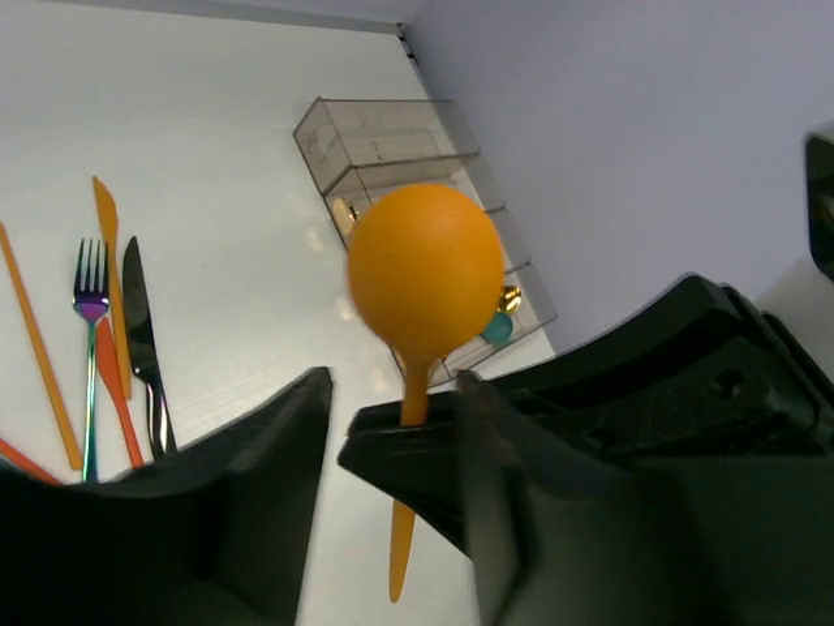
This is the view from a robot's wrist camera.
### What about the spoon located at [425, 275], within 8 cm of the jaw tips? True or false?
True

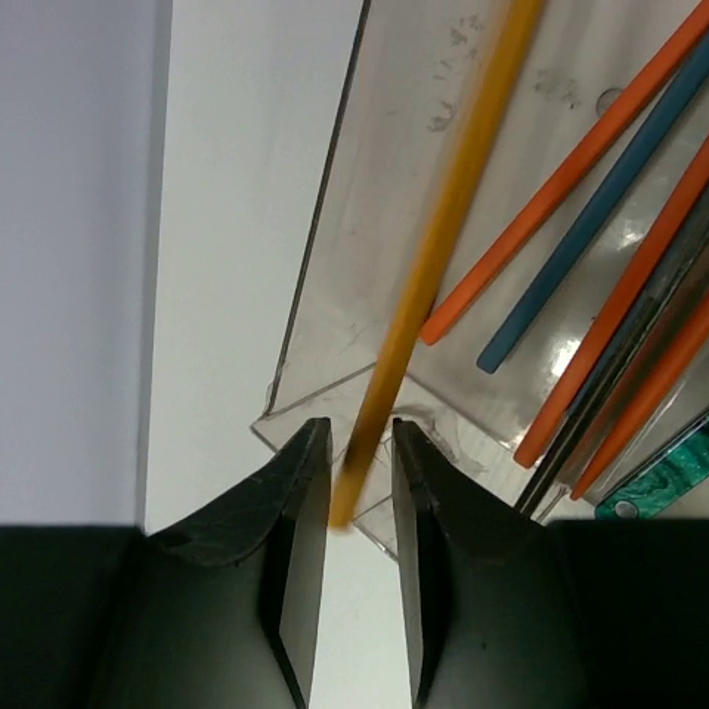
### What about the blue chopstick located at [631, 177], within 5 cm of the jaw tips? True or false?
False

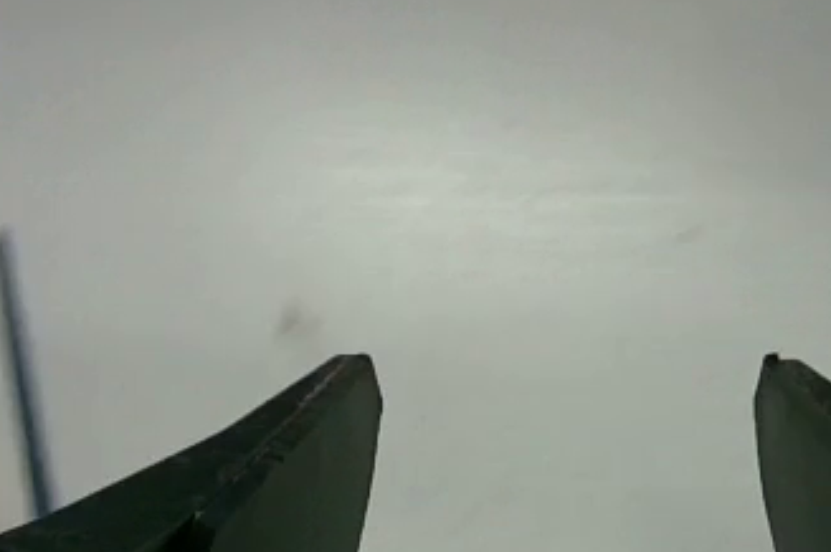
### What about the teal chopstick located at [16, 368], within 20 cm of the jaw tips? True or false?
False

